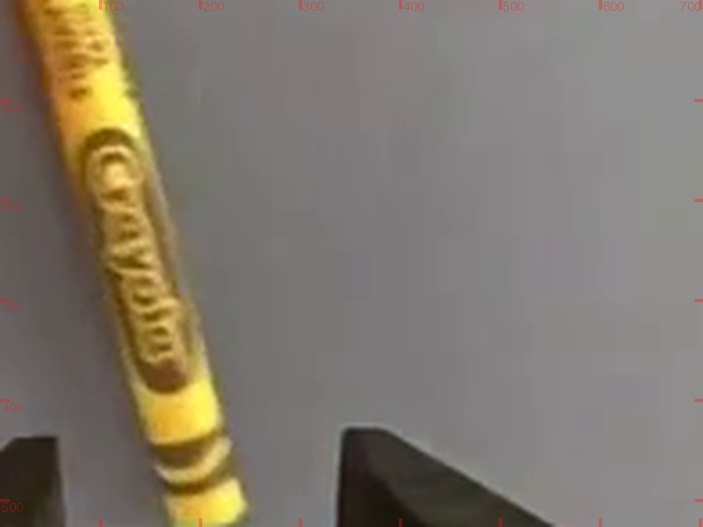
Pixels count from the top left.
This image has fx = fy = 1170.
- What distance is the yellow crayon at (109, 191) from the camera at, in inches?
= 4.7
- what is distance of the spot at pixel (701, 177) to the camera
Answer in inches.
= 5.7
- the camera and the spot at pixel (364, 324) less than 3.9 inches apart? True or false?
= False
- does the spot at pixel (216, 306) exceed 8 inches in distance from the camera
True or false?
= False
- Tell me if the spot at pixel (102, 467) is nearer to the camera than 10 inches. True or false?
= True
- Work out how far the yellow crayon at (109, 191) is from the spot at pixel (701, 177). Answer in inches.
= 2.7
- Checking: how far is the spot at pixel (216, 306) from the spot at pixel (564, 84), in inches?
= 1.8
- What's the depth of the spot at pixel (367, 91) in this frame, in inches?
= 5.2
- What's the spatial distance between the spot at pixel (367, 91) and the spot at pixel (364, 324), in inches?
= 1.0
